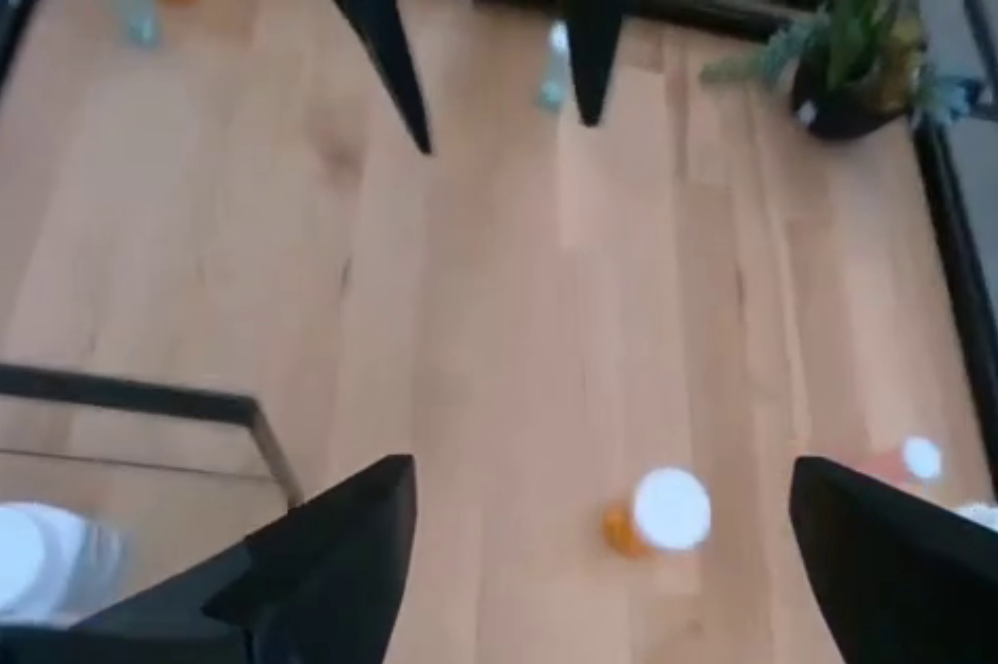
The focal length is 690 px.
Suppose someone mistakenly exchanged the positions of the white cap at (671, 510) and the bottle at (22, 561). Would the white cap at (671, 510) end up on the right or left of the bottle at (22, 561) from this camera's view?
left
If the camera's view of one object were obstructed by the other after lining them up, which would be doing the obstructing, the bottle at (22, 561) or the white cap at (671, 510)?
the bottle
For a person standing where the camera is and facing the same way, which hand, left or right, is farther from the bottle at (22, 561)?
right
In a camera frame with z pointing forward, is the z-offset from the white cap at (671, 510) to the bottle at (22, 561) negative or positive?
negative
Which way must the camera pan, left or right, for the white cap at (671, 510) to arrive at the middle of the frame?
right
